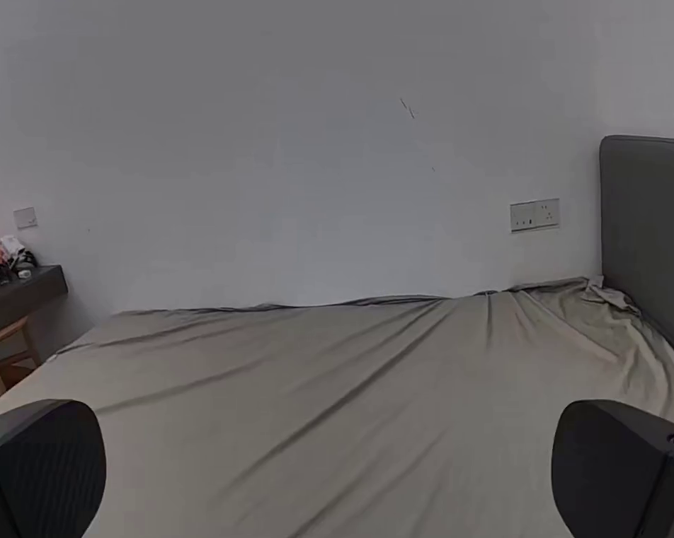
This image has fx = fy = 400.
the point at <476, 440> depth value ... 0.729 meters.
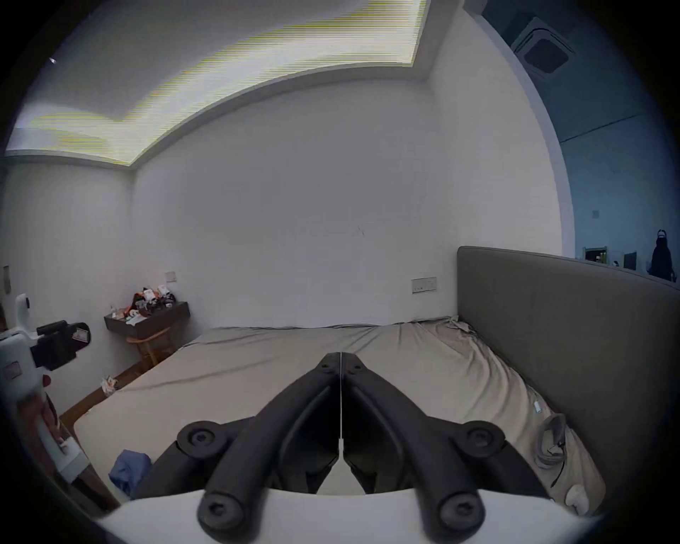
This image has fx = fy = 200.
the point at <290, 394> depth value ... 0.069 meters.
